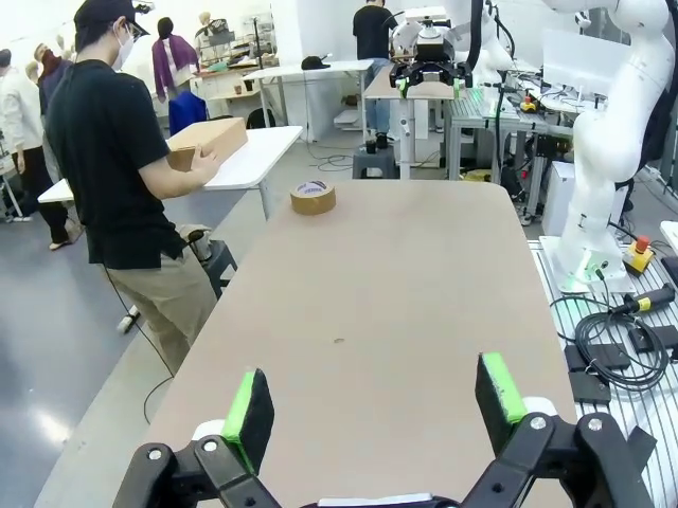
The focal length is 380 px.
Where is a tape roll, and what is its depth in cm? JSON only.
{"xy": [313, 197], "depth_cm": 90.6}
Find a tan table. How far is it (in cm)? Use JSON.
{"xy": [403, 297], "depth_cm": 66.0}
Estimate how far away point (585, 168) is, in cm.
73.3
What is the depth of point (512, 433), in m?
0.087
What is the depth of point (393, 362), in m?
0.549
